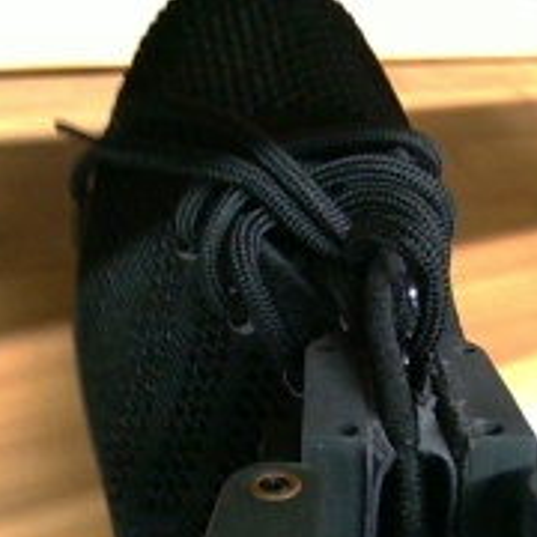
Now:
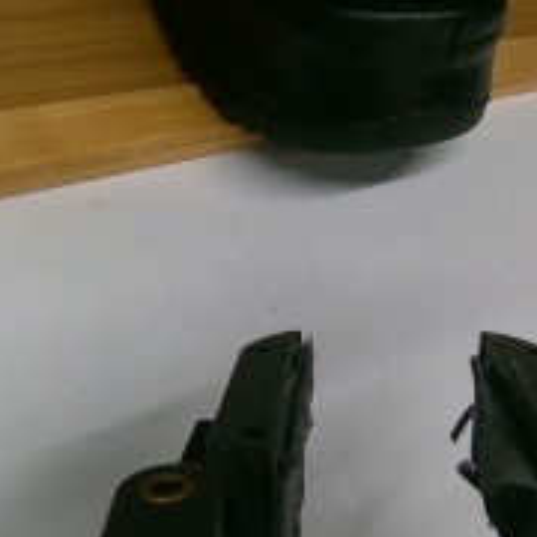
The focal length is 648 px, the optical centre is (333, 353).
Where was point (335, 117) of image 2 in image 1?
out of view
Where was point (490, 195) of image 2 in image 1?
out of view
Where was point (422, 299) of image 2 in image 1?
out of view
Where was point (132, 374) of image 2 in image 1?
out of view
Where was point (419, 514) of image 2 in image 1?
out of view
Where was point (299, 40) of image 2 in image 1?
out of view
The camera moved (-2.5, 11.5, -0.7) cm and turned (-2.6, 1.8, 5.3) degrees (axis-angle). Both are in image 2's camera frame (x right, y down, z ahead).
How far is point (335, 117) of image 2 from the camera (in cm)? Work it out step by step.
In image 1: out of view, so can't triangulate
Estimated depth: about 16.5 cm
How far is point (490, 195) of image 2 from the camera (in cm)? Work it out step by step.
In image 1: out of view, so can't triangulate
Estimated depth: about 20.8 cm
